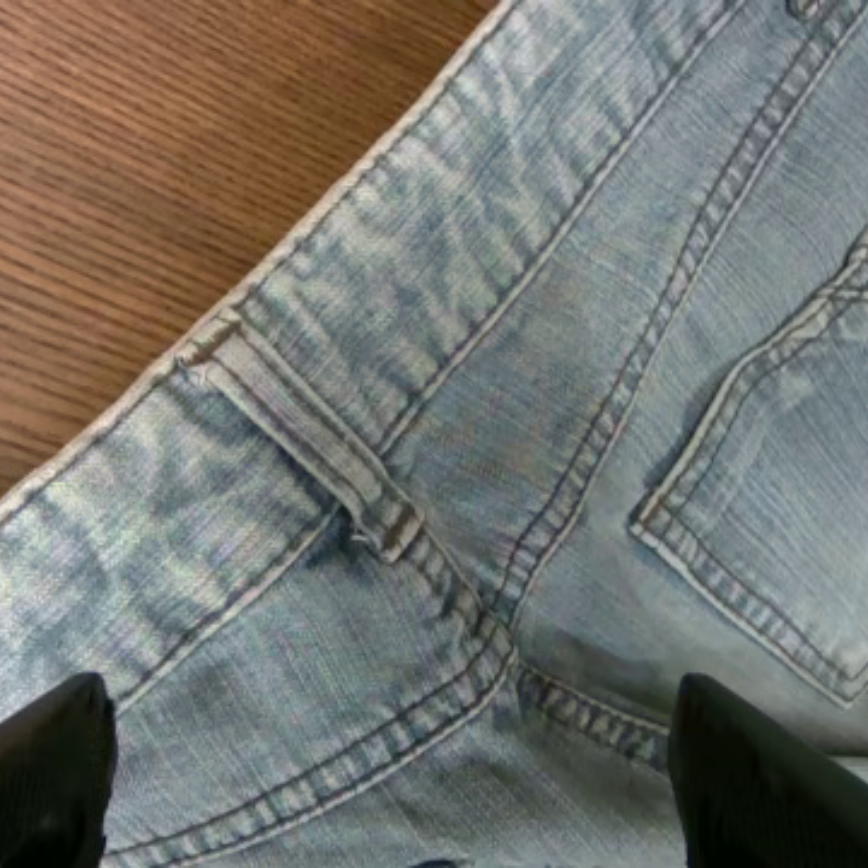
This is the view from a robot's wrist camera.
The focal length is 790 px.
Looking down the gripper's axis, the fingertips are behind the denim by 4 inches.
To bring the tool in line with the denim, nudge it right.
